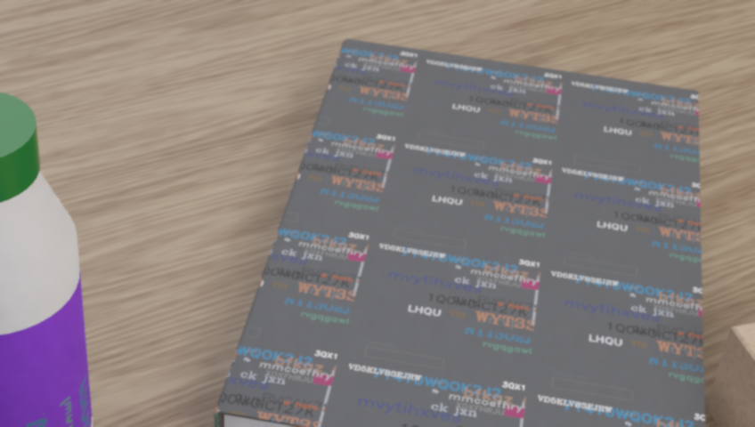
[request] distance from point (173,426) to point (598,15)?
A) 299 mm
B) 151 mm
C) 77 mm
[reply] A
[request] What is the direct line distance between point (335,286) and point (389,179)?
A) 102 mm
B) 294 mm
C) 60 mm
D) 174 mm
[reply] C
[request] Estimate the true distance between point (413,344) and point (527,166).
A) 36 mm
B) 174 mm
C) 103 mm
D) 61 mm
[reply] C
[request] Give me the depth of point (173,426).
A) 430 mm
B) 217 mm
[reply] A
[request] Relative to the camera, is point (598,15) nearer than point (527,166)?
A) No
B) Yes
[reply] A
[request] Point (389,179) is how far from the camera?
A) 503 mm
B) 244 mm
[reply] A
